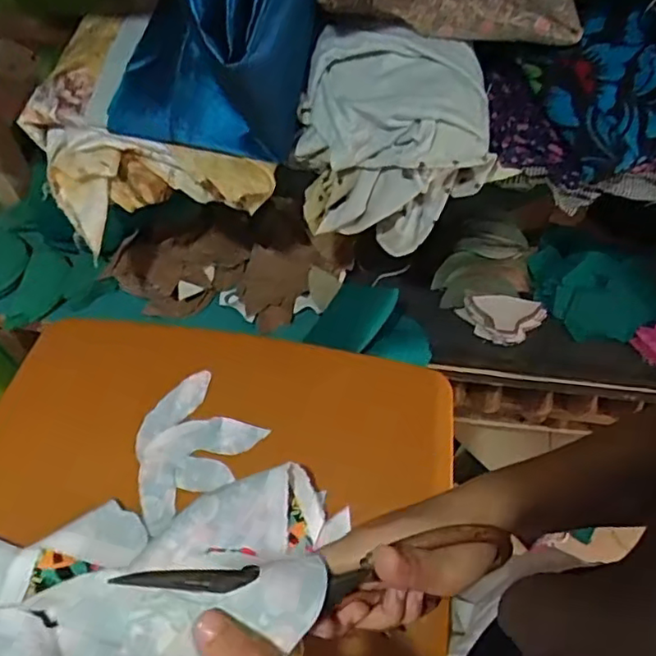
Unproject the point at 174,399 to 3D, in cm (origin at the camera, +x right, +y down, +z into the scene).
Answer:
(-16.0, 7.5, 63.8)

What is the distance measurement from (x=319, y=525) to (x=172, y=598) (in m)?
0.31

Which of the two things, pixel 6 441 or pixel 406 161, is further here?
pixel 6 441

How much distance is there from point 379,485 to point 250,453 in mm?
143

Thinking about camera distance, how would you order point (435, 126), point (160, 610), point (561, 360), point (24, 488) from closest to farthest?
point (160, 610) → point (435, 126) → point (24, 488) → point (561, 360)

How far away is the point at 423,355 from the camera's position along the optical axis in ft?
2.55

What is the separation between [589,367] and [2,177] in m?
0.86

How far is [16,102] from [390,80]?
0.47 meters

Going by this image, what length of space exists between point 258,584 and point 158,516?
32.9 cm

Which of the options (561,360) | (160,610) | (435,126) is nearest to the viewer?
(160,610)

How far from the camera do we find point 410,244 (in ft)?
2.10

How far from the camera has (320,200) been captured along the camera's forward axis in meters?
0.63

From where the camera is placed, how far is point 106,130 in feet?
1.92

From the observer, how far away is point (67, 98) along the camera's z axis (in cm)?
59.8

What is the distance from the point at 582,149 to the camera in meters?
0.56

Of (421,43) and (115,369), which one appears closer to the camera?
(421,43)

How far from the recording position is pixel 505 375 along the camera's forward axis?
0.79 meters

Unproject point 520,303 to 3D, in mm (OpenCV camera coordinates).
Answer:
(252, -32, 783)

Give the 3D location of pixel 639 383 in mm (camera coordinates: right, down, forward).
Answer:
(405, 73, 769)

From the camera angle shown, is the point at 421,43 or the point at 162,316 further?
the point at 162,316

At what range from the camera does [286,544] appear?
537mm

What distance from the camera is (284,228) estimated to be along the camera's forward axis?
0.91 m

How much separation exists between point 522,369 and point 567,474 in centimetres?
45.1
